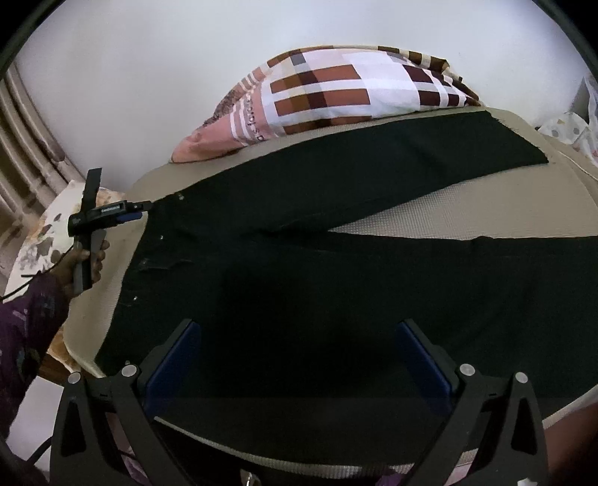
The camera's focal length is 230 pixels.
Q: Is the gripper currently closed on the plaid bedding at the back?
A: No, the plaid bedding is well beyond the open jaws.
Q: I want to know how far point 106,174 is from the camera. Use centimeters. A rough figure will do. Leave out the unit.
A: 78
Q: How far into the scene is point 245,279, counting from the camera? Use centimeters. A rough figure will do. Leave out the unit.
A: 24
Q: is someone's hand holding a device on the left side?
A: yes, a dark handheld one
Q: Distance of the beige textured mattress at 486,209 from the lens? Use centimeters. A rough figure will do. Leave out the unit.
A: 21
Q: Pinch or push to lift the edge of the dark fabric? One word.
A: Pinch
